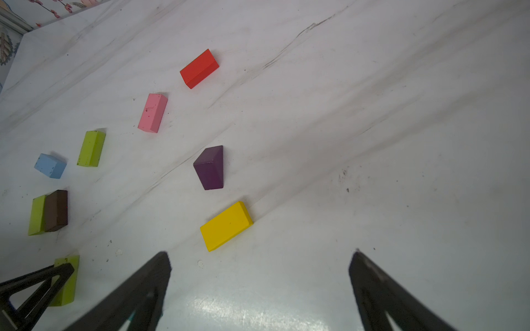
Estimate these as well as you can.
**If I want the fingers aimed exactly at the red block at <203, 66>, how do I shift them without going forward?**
left 8.5 cm / up 7.5 cm

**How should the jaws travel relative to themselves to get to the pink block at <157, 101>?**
left 16.3 cm / up 2.5 cm / forward 25.1 cm

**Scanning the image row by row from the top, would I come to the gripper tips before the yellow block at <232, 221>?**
no

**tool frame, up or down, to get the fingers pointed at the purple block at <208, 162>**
down

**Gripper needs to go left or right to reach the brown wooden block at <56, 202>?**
left

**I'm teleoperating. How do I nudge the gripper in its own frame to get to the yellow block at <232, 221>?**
left 2.9 cm / down 7.8 cm / forward 10.5 cm

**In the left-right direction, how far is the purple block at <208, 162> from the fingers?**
left 6.0 cm

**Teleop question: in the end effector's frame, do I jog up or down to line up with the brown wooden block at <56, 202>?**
down

